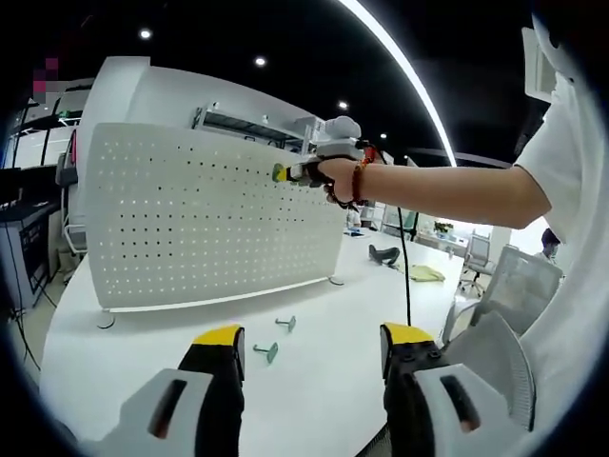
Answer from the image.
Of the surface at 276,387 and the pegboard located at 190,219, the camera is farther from the pegboard located at 190,219.
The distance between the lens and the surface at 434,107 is 1.920 metres.
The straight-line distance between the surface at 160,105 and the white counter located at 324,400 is 3.053 metres.
